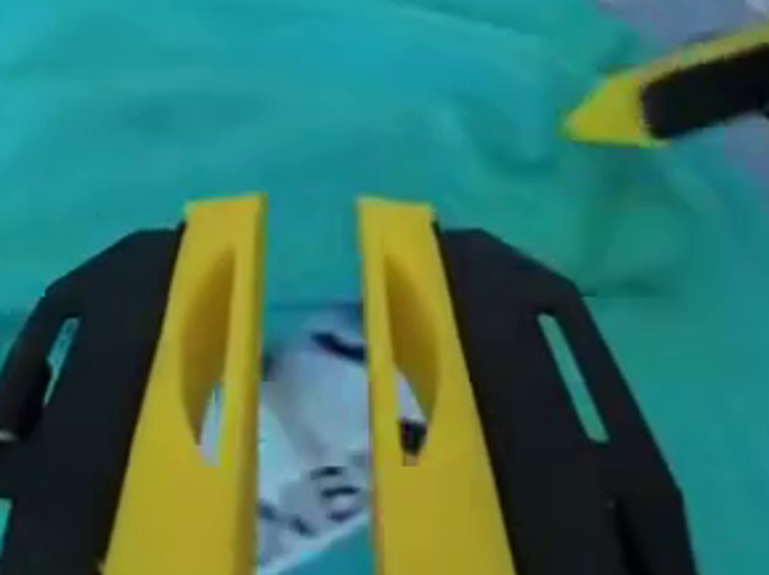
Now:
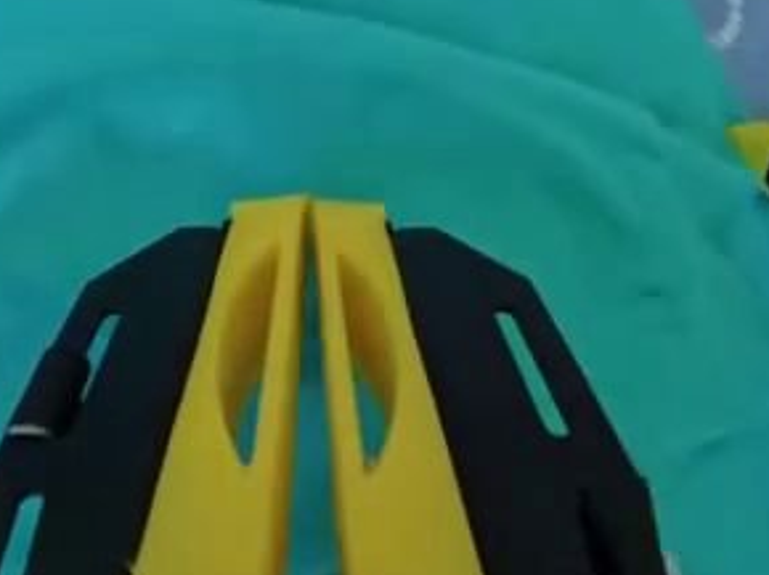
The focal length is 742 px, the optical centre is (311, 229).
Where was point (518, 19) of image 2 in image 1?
out of view
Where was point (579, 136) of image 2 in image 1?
[451, 19]
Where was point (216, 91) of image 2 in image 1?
out of view
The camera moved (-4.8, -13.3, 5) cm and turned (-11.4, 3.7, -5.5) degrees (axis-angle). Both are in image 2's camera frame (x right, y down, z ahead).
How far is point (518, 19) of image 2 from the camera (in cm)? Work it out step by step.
Same point in image 1: out of view, so can't triangulate
Depth by eye ~ 32.8 cm
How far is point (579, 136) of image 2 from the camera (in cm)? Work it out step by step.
Same point in image 1: (451, 19)
Lens distortion: too large to triangulate
Depth by eye ~ 29.3 cm
